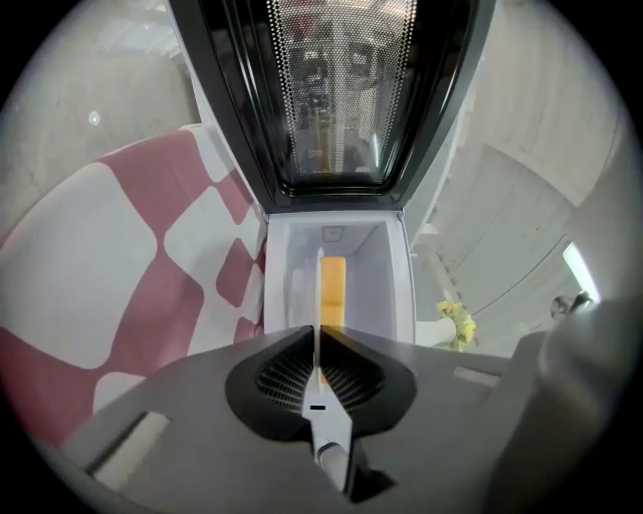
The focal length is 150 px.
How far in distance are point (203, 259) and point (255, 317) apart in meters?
0.143

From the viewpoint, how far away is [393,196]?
204 mm

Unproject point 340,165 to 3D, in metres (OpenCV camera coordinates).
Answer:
(0.027, -0.108, 0.175)

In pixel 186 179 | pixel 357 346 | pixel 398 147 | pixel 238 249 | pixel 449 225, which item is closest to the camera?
pixel 357 346

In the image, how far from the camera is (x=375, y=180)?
7.47 inches

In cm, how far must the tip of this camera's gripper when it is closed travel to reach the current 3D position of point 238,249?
15.1

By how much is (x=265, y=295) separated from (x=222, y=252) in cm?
9.6

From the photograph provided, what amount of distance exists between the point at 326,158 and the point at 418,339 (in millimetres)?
453

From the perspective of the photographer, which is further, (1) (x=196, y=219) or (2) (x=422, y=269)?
(2) (x=422, y=269)

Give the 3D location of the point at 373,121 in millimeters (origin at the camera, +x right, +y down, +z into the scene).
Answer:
(56, -131, 121)

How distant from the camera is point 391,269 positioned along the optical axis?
0.739ft

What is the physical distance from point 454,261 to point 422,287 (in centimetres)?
88.0

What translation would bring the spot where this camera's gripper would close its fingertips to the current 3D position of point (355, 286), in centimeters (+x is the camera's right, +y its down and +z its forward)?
(10.5, 5.8, 34.2)

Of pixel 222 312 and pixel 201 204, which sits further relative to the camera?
pixel 222 312

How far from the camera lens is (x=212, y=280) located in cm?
13.6

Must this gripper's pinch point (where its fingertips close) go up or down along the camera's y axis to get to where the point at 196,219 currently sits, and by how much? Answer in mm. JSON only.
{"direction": "up", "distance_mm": 82}

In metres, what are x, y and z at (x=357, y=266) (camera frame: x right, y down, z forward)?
(0.117, 0.048, 0.447)

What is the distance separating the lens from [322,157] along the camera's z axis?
0.547ft

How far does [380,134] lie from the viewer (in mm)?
132

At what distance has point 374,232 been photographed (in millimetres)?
292

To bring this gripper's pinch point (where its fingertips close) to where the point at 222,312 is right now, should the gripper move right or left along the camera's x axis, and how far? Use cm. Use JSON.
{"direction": "left", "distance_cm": 11.7}

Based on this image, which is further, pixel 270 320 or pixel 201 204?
pixel 270 320

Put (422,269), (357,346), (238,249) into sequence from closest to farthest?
(357,346) → (238,249) → (422,269)

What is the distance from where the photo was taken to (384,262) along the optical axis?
0.831 feet

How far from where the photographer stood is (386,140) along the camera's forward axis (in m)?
0.137

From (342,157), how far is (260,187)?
0.115m

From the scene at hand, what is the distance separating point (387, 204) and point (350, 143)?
11.5 cm
